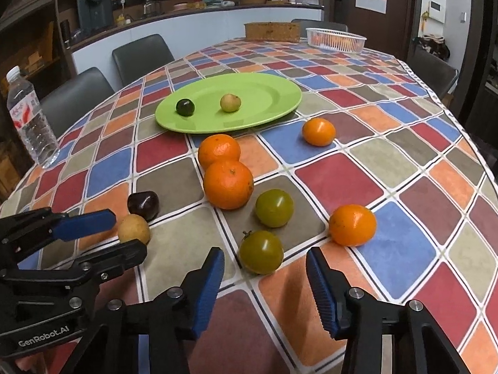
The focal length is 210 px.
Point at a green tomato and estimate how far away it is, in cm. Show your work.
Location: (261, 251)
Edge pixels: (238, 252), (283, 252)
Size in the image = 283 - 238 = 45 px
Actual size: about 2.9 cm
Distance = focal length * actual size / size in the image = 210 * 2.9 / 45 = 13.5 cm
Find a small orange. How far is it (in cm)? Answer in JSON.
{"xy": [352, 225], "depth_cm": 13.2}
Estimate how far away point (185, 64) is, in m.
0.567
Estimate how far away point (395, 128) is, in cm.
26.3
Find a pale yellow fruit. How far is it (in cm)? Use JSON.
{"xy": [231, 103], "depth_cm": 26.3}
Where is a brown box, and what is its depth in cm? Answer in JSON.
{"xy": [272, 31], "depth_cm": 76.7}
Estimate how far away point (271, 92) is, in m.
0.314
